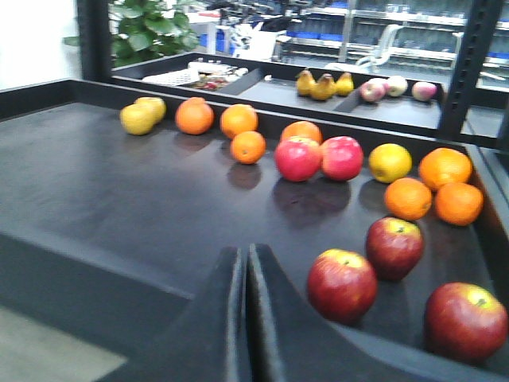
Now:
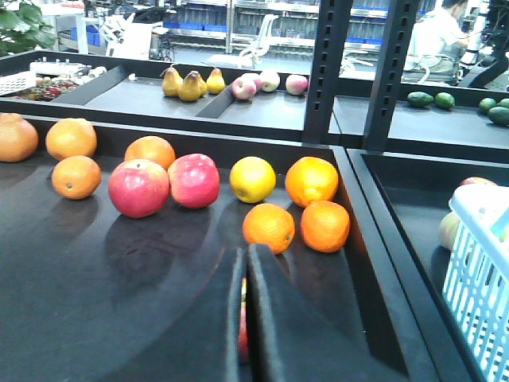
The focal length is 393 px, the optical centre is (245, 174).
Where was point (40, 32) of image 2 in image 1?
[186, 37]
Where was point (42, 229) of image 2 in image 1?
[228, 180]
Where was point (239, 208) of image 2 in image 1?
[376, 186]
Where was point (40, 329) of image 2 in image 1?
[243, 236]
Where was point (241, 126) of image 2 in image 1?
[375, 121]
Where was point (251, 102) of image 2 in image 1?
[377, 104]
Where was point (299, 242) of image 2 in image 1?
[432, 215]
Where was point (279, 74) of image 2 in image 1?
[407, 80]
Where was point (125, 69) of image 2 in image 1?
[263, 71]
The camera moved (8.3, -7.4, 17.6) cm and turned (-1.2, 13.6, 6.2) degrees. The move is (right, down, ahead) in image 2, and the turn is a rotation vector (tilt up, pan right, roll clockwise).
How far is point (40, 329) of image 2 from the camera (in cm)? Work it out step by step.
Same point in image 1: (243, 236)
Lens distortion: small
Corrected for the turn = (243, 236) rotated by (1.2, -13.6, -6.2) degrees = (155, 234)
Disparity in x = 155 − 40 = 115 px
Pixels from centre = 155 − 245 = -90 px
Depth = (focal length × move right − pixels from centre × move ahead) / disparity = (393 × 8.3 − (-90) × 17.6) / 115 = (3261.9 − (-1584)) / 115 = 4845.9 / 115 = 42.1 cm
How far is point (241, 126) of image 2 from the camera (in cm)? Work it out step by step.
Same point in image 1: (375, 121)
Lens distortion: small
Corrected for the turn = (375, 121) rotated by (1.2, -13.6, -6.2) degrees = (271, 107)
Disparity in x = 271 − 241 = 30 px
Pixels from centre = 271 − 245 = 26 px
Depth = (focal length × move right − pixels from centre × move ahead) / disparity = (393 × 8.3 − 26 × 17.6) / 30 = (3261.9 − 457.6) / 30 = 2804.3 / 30 = 93.5 cm
